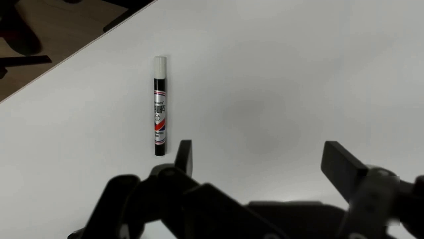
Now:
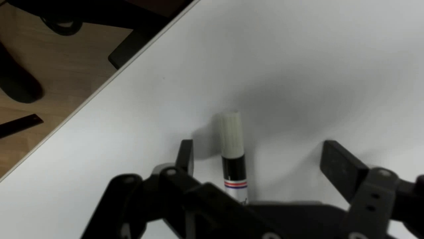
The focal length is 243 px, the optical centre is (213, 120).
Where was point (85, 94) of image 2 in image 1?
hidden
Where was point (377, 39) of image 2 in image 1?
[226, 33]
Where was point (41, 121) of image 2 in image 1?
[50, 61]
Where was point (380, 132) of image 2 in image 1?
[228, 78]
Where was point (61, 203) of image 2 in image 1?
[68, 94]
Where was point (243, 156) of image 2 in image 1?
[163, 79]
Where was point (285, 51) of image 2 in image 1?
[187, 32]
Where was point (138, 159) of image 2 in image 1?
[113, 75]
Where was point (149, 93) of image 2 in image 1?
[123, 41]
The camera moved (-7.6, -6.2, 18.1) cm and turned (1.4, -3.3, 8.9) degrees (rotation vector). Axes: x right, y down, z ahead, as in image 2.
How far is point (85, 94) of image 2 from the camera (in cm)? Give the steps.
Same point in image 1: hidden, so can't triangulate
Estimated depth ≈ 95.1 cm
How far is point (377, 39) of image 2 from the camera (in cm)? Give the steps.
Same point in image 1: (226, 33)
Lens distortion: small
Without the rotation = (226, 33) rotated by (-1.4, 3.3, -8.9) degrees = (227, 37)
Disparity in x = 227 − 377 = -150 px
Pixels from centre = 227 − 213 = 14 px
Depth = (focal length × move right − pixels from centre × move ahead) / disparity = (243 × (-7.6) − 14 × 18.1) / (-150) = (-1846.8 − 253.4) / (-150) = -2100.2 / (-150) = 14.0 cm
